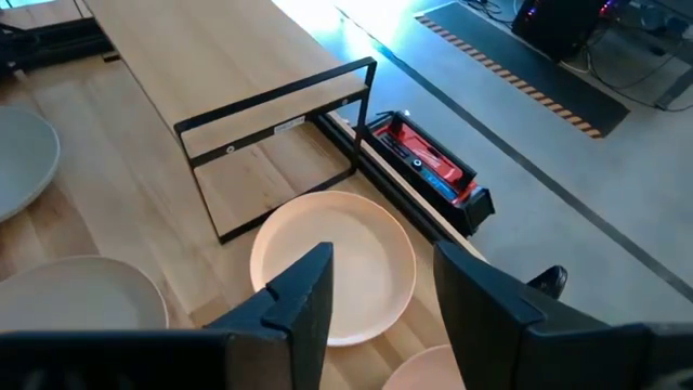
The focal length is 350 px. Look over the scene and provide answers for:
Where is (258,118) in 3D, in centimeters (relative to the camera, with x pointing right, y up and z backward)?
(-8.8, 7.2, -32.9)

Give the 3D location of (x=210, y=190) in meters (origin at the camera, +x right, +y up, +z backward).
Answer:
(-0.182, 0.008, -0.450)

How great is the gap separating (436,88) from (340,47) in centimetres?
65.7

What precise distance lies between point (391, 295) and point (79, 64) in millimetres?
592

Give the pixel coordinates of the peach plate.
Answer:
(334, 265)

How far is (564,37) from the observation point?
240.6cm

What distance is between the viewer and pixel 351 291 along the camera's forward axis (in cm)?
39.8

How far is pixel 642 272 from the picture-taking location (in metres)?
1.518

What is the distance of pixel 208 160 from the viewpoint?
305 mm

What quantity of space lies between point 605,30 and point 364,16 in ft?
5.546

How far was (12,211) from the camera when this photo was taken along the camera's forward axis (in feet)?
1.224

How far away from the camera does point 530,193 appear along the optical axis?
1.700 meters

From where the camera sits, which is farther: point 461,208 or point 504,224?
point 504,224

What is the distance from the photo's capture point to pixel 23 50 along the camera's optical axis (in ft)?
1.701

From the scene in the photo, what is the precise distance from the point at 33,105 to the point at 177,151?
21.6 centimetres

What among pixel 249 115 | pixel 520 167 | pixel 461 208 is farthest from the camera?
pixel 520 167

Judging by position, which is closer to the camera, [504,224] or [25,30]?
[25,30]

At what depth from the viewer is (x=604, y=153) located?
1.958 meters
